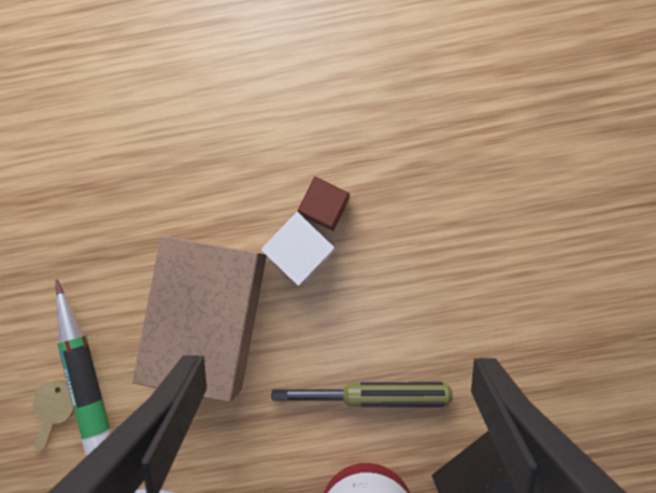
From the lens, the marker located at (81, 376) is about twenty-nine centimetres away.
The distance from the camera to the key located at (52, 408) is thirty centimetres.
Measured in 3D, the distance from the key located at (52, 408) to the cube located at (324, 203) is twenty-one centimetres.
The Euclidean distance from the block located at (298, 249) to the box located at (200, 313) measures seven centimetres.
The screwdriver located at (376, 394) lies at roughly twenty-eight centimetres from the camera.
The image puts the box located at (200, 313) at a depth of twenty-seven centimetres.
